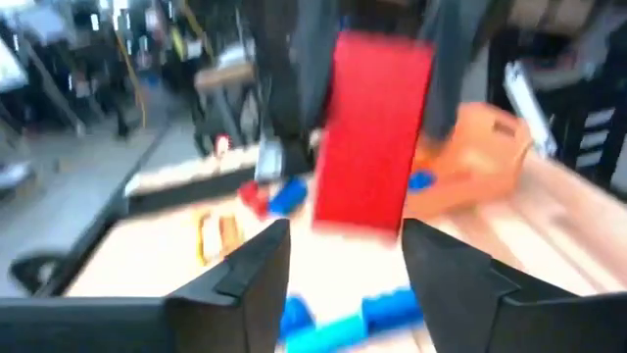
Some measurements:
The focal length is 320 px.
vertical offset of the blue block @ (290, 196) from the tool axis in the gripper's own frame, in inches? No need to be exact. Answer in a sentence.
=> For the arm to point straight at the blue block @ (290, 196), its up/down shift in the gripper's frame is 6 inches down.
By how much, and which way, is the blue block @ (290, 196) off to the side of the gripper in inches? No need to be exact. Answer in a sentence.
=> In the left-right direction, the blue block @ (290, 196) is displaced from the claw by 2 inches left.
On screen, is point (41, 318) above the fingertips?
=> No.
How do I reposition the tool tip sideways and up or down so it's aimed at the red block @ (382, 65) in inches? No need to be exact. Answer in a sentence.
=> The end effector points straight at the red block @ (382, 65) after shifting 0 inches right and 2 inches up.
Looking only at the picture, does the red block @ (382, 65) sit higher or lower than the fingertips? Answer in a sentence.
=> In the picture, the red block @ (382, 65) appears higher than the fingertips.
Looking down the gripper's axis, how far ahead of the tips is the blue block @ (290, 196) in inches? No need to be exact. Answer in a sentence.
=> The approach depth from the fingertips to the blue block @ (290, 196) is about 14 inches.
